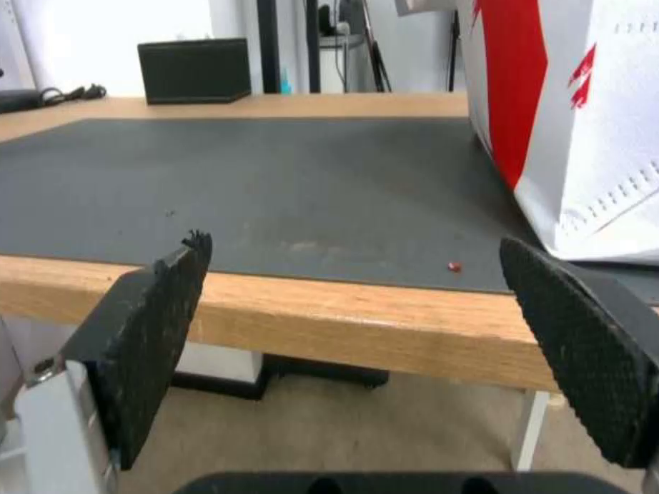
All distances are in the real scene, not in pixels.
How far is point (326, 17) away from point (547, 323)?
2.218m

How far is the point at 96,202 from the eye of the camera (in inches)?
14.07

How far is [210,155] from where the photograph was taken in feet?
1.498

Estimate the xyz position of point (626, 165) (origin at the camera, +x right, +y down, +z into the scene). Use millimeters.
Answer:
(174, -36, 203)

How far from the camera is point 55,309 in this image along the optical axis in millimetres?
273

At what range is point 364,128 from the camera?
533mm

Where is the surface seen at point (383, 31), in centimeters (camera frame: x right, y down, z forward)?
(44.2, -132.8, 284.0)

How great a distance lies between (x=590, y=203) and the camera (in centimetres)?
21.4

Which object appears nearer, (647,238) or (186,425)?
(647,238)

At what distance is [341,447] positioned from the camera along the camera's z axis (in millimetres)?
1049

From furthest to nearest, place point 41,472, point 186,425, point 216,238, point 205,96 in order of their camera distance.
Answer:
point 186,425 → point 205,96 → point 216,238 → point 41,472

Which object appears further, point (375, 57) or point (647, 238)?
point (375, 57)

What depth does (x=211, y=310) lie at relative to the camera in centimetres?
23.5

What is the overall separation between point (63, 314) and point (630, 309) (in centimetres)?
33.7

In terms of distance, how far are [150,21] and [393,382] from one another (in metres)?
1.082

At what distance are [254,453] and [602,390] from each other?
110.0 cm

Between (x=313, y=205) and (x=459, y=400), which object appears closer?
(x=313, y=205)

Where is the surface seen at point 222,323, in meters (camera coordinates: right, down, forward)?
(-0.073, 0.039, 0.239)

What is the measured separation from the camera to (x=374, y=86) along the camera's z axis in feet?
9.576

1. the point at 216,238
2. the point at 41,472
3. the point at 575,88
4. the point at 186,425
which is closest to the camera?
the point at 41,472

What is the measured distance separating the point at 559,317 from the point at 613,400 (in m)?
0.021

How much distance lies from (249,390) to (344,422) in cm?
33.5

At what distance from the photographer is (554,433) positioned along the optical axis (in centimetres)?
102.3
